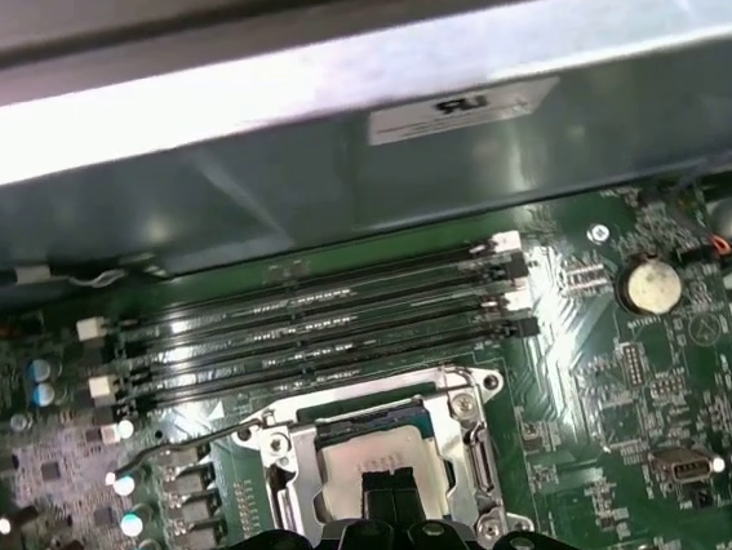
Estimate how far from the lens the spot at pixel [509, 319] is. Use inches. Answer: roughly 7.2 in
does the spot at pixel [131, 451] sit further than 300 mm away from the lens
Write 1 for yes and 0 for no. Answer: 0
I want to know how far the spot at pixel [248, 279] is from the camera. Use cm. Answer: roughly 19.2 cm
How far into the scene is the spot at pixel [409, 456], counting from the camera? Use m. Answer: roughly 0.182 m
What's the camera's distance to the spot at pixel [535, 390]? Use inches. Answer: roughly 7.5 in
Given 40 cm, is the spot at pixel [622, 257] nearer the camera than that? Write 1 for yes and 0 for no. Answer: 1
